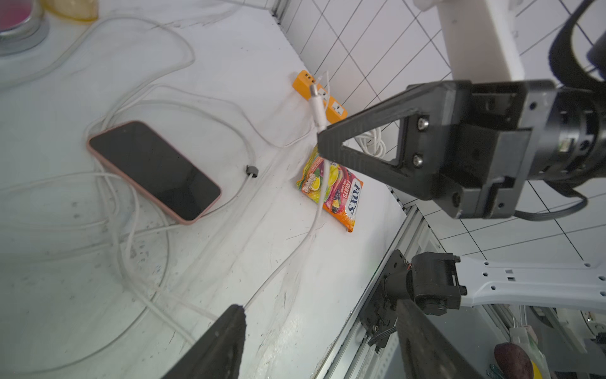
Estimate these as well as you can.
* **depth at the surface at x=130, y=117:** 29.1 cm
* **foreground pick, the surface at x=67, y=154 vs the surface at x=530, y=335:** The surface at x=67, y=154
* **distant one of the surface at x=562, y=292, the surface at x=368, y=69:** The surface at x=368, y=69
* **the surface at x=145, y=172 vs the surface at x=316, y=342 nearer:** The surface at x=145, y=172
